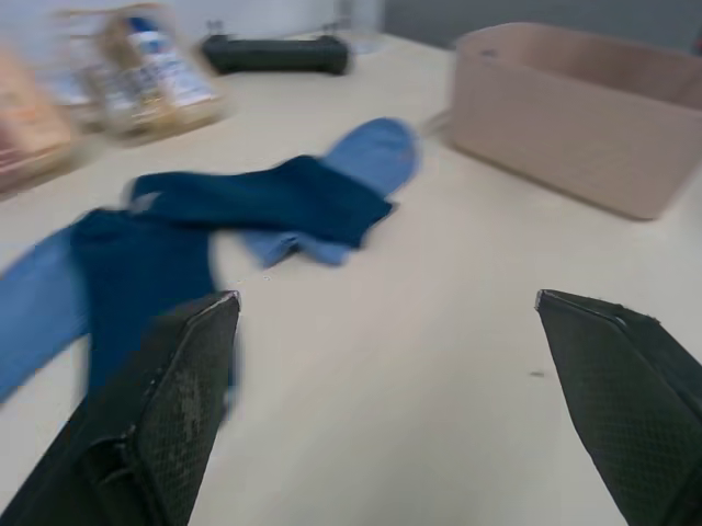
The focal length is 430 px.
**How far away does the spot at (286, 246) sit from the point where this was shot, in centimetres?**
30.2 cm

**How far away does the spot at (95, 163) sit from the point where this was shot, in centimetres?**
40.3 cm

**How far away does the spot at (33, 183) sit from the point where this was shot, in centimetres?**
36.5 cm

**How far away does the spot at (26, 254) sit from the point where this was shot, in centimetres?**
28.7 cm

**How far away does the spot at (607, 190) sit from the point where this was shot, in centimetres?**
35.8 cm

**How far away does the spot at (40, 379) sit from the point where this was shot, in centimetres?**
22.4 cm

